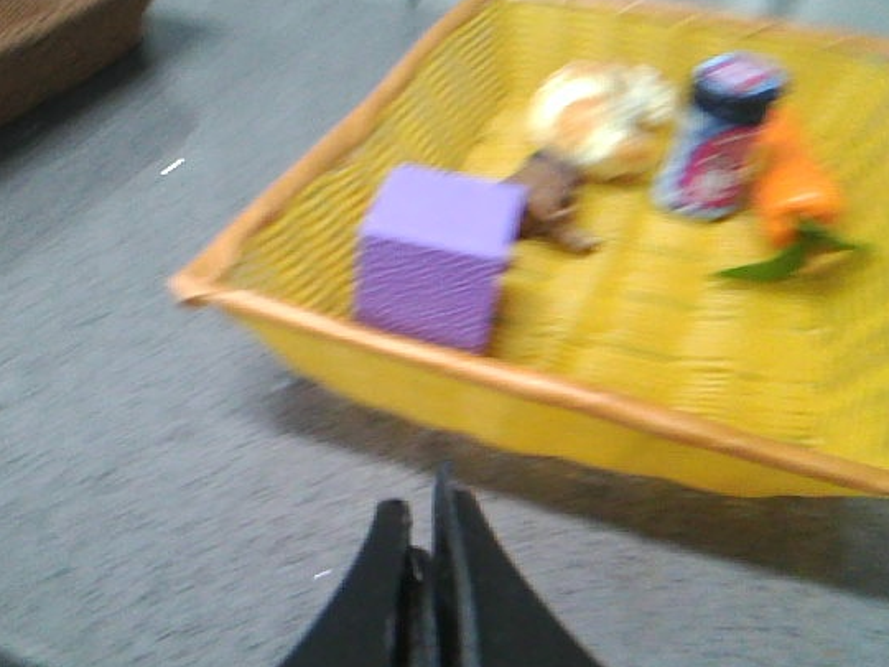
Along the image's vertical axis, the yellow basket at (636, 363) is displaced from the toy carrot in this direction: down.
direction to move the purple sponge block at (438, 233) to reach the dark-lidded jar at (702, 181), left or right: right
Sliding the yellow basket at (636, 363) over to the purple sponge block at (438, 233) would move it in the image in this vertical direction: up.
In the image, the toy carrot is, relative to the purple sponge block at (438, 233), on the right.
